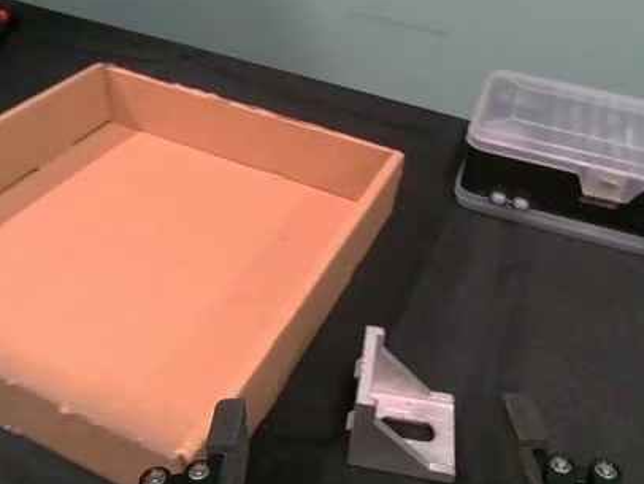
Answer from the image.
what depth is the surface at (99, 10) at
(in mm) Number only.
870
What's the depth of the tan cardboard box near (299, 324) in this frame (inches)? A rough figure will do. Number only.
10
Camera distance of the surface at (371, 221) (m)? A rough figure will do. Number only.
0.32
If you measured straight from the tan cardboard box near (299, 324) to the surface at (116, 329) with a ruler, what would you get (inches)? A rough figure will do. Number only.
3
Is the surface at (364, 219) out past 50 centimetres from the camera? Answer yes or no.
no
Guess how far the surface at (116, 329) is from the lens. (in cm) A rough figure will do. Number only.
28
